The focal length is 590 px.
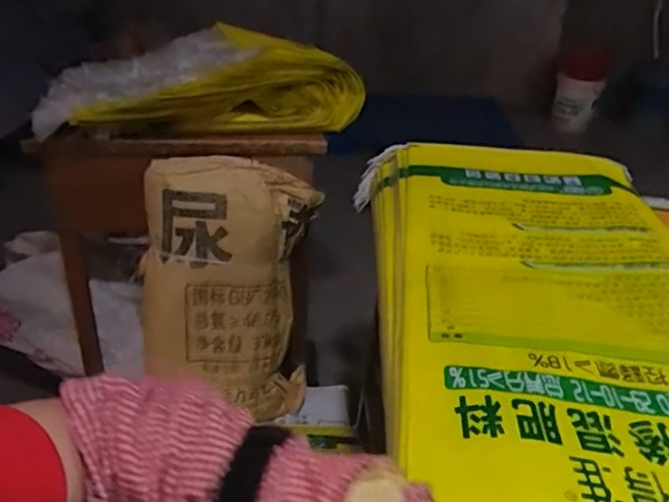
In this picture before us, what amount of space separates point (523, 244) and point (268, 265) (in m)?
0.550

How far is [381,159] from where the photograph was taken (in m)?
1.078

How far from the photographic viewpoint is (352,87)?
119.0 cm

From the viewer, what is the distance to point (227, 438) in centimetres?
30.9

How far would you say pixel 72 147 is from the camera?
112.8 centimetres

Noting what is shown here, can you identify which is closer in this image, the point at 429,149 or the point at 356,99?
the point at 429,149

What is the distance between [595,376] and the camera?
0.560 metres

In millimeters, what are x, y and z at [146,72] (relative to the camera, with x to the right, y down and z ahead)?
(-367, -348, 1151)

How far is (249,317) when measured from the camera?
123.5 cm

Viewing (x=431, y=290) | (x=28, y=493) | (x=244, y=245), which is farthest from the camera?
(x=244, y=245)

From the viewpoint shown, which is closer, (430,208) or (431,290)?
(431,290)

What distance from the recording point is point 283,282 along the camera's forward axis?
4.010ft

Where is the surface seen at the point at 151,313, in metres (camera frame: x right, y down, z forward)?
(-0.393, 0.136, 1.269)

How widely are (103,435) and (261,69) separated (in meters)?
0.919

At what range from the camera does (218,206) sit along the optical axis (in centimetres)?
111.1

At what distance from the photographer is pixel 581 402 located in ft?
1.719

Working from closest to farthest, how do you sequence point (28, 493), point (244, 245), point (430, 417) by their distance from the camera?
point (28, 493)
point (430, 417)
point (244, 245)

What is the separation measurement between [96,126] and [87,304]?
0.538 meters

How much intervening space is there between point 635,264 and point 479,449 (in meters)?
0.423

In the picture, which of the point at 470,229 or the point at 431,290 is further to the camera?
the point at 470,229

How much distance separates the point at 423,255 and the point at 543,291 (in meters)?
0.157

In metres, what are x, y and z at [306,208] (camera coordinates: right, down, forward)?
(-0.055, -0.084, 1.180)

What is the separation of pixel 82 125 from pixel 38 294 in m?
0.582
